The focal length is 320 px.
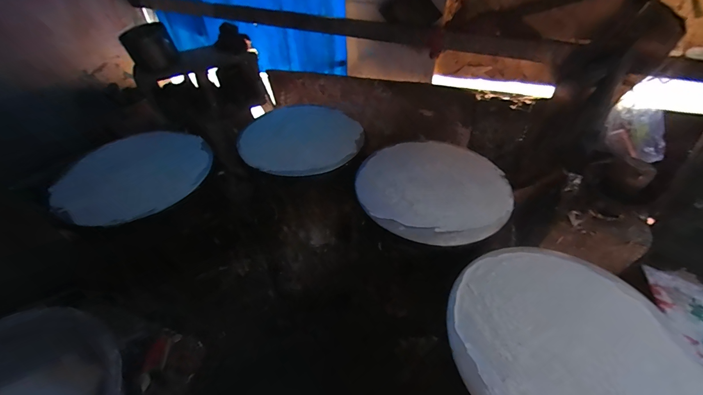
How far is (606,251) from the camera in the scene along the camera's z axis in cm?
77.1

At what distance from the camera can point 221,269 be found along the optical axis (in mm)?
998

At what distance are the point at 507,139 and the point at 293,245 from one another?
2.601 feet

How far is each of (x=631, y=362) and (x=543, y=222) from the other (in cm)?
52.8

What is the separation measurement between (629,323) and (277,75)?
1293mm

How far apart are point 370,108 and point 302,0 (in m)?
0.432

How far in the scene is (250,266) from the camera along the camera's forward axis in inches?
41.79

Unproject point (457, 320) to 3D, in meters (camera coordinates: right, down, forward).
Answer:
(0.180, 0.210, 0.544)

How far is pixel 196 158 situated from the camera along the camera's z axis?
861 millimetres

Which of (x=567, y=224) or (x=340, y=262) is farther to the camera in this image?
(x=340, y=262)

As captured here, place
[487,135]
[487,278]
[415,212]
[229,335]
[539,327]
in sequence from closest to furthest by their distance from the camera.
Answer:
[539,327] < [487,278] < [415,212] < [487,135] < [229,335]

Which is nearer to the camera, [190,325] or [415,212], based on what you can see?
[415,212]

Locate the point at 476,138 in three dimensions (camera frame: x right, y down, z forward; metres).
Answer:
(0.436, -0.205, 1.108)

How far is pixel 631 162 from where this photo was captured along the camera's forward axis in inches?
28.15

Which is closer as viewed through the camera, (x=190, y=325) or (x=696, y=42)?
(x=696, y=42)

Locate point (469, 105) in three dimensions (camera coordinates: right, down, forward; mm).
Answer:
(394, -306, 1059)

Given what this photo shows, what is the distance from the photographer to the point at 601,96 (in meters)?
0.798

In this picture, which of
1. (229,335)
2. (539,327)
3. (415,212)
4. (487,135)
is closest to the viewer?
(539,327)

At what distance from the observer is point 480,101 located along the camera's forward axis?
40.26 inches

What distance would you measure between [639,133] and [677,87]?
12.6 centimetres

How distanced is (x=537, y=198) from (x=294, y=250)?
0.785m

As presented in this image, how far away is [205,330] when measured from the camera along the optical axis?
1.187 meters

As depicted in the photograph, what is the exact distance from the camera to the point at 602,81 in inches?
30.57
